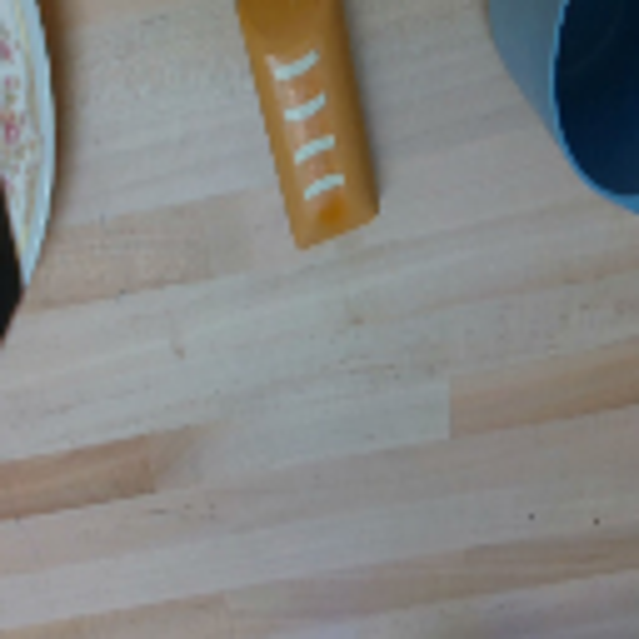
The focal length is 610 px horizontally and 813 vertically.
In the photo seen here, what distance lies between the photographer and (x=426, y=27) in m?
0.32

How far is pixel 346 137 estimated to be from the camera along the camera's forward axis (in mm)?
323

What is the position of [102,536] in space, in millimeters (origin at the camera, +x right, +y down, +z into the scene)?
(-151, 113, 430)

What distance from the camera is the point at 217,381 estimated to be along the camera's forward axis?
15.32 inches

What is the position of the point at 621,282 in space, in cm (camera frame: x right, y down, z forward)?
(17.7, -1.6, 36.6)

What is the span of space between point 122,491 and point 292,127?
0.22 metres

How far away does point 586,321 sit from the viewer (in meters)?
0.38

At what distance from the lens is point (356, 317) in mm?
374

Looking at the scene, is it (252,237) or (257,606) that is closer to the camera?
(252,237)

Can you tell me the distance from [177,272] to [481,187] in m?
0.18

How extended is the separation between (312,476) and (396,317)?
10.4 cm

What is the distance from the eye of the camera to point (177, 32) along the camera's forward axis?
32.1cm

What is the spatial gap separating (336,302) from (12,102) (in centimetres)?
19.4

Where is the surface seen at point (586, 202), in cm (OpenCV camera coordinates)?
(15.0, -4.9, 35.0)

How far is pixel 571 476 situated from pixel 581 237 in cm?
13.1

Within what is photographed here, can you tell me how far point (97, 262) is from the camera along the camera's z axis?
362mm

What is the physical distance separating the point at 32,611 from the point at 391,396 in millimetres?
290

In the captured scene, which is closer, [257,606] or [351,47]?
[351,47]

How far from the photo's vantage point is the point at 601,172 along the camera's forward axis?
0.25 metres

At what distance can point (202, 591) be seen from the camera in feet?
1.47

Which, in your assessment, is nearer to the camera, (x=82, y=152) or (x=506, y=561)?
(x=82, y=152)
